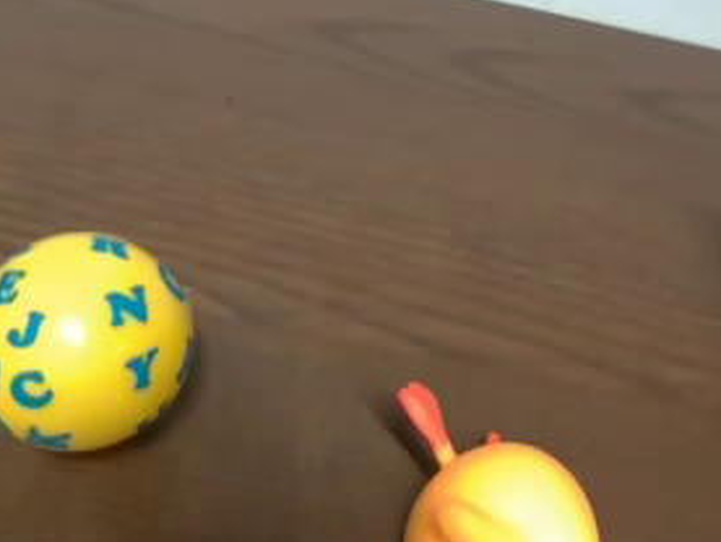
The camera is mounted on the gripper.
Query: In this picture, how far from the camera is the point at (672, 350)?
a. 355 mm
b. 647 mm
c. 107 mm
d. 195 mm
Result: a.
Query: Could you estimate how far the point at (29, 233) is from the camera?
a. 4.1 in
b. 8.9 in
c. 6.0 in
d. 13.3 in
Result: d.
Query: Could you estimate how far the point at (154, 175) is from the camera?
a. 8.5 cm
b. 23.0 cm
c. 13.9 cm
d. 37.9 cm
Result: d.
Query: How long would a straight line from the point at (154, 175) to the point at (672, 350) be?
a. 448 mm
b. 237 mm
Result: b.
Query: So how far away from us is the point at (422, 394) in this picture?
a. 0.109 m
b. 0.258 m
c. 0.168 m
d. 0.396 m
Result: b.
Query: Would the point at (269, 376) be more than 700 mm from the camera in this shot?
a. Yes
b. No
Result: b.
